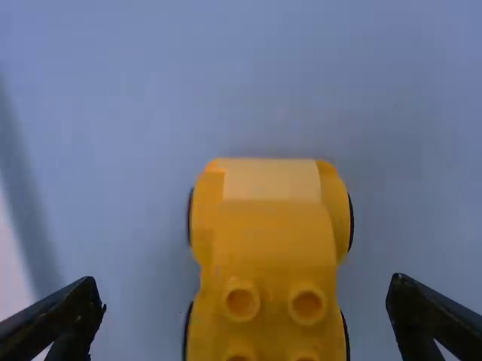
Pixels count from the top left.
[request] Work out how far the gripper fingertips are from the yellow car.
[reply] The distance from the fingertips to the yellow car is 2.0 cm.
